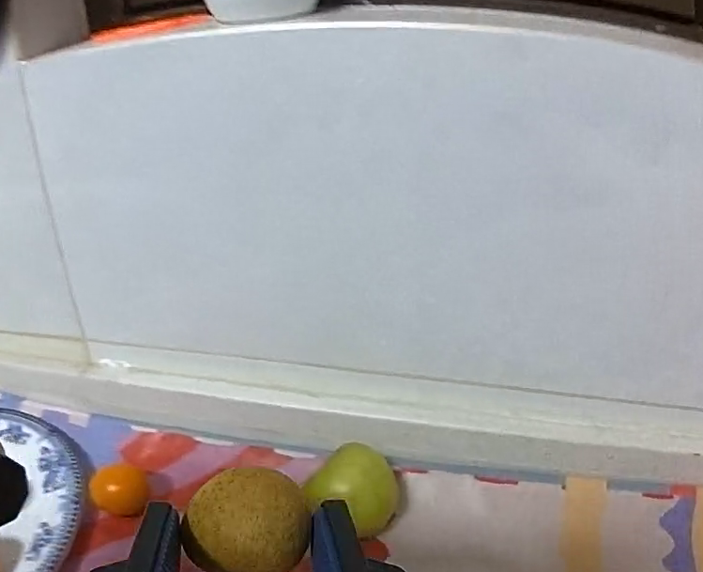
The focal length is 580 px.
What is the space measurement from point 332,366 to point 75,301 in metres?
0.17

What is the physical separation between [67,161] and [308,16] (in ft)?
0.51

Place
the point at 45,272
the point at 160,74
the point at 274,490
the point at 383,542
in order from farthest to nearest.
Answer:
the point at 45,272 > the point at 383,542 > the point at 160,74 > the point at 274,490

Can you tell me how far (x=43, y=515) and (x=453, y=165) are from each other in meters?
0.29

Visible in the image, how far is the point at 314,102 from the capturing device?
0.26 meters

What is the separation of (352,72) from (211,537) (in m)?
0.21

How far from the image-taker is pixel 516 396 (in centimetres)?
31.0

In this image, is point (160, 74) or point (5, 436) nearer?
point (160, 74)

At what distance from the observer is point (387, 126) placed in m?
0.26

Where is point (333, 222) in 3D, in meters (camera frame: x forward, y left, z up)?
(0.285, 0.008, 0.031)

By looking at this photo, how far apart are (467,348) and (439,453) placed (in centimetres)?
6.3

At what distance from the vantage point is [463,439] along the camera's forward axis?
1.023ft

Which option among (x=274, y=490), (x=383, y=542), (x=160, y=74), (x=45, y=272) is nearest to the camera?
(x=274, y=490)

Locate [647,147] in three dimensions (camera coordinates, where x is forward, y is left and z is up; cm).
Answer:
(23.6, -13.7, 6.6)

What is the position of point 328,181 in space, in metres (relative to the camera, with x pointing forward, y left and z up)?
(0.275, 0.010, 0.050)

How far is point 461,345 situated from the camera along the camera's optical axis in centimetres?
30.4

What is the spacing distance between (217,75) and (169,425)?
21.8 centimetres

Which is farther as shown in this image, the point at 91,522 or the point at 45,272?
the point at 45,272

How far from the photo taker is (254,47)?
0.817ft

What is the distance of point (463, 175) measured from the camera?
26.2cm

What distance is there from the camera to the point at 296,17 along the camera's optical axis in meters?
0.26

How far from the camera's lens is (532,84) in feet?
0.77

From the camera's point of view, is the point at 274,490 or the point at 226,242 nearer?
the point at 274,490
